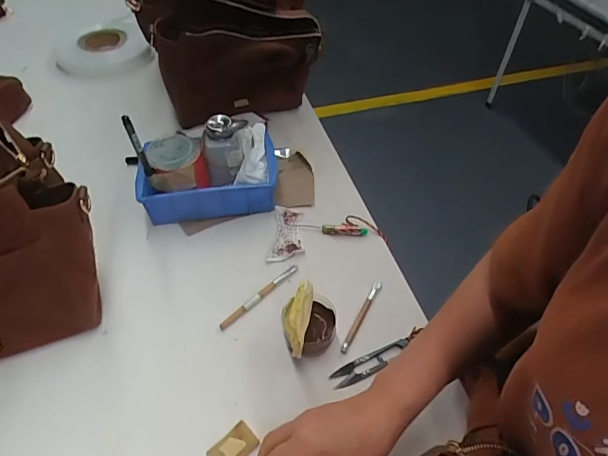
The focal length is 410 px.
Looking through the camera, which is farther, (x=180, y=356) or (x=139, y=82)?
(x=139, y=82)

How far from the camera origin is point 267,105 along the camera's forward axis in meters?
0.851

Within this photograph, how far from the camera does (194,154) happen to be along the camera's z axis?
0.628 meters

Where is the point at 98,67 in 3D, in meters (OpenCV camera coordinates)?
(-0.473, -0.371, 0.985)

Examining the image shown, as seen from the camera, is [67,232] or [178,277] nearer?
[67,232]

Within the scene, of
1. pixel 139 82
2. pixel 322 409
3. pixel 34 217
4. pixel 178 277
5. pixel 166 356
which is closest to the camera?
pixel 322 409

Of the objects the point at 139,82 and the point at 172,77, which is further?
the point at 139,82

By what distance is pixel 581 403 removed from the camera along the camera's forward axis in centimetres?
20.2

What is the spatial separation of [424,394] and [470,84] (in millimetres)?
2657

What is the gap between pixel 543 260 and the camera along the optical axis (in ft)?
0.925

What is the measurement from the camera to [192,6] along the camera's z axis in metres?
0.769

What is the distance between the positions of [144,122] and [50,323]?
66.1 centimetres

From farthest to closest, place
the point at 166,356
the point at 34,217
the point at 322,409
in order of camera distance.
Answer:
the point at 166,356
the point at 34,217
the point at 322,409

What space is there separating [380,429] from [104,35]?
1.039 meters

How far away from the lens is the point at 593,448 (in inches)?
7.79

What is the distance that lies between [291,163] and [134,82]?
0.509 metres

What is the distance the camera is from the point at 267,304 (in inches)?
21.42

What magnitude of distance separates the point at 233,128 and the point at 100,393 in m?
0.379

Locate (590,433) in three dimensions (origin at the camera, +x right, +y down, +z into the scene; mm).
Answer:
(143, 103, 199)

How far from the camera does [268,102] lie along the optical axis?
836 millimetres

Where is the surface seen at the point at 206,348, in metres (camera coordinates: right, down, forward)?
(-0.117, 0.146, 0.508)

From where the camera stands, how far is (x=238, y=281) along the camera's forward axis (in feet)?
1.898

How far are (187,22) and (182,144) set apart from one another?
31.4 cm
